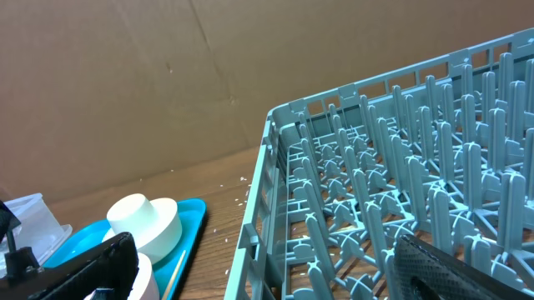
**Would the grey dish rack at pixel (376,167) remain out ahead of the end effector after it moves 490 mm forward? Write 1 for yes and 0 for no.**
0

**how far sideways is the grey dish rack at pixel (376,167) from the tool tip**
For the fingers to line up with the grey dish rack at pixel (376,167), the hand should shift 167 mm right.

